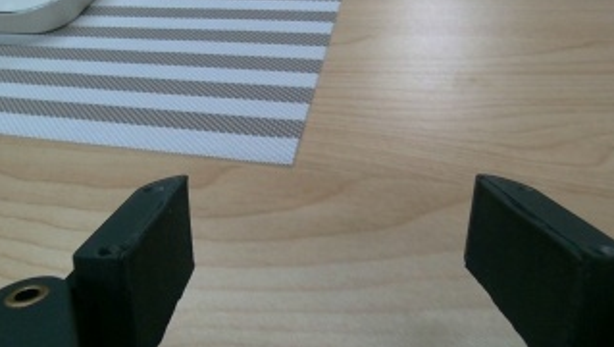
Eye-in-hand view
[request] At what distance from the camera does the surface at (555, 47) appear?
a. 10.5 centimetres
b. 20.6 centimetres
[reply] b. 20.6 centimetres
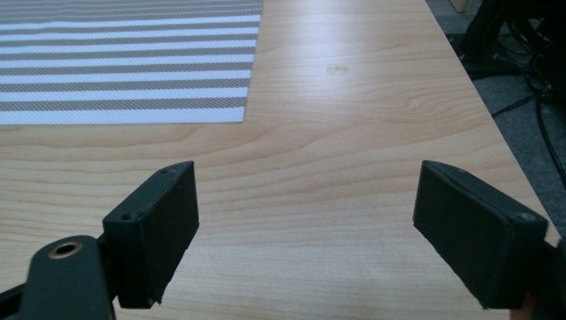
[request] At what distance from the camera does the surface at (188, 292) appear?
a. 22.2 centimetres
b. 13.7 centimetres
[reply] b. 13.7 centimetres
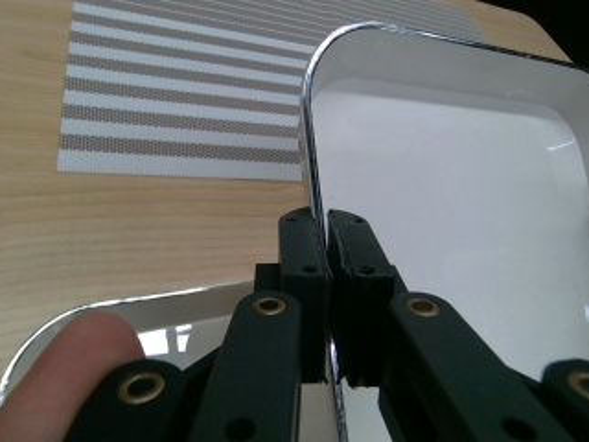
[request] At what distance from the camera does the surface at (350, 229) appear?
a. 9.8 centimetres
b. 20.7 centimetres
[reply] a. 9.8 centimetres
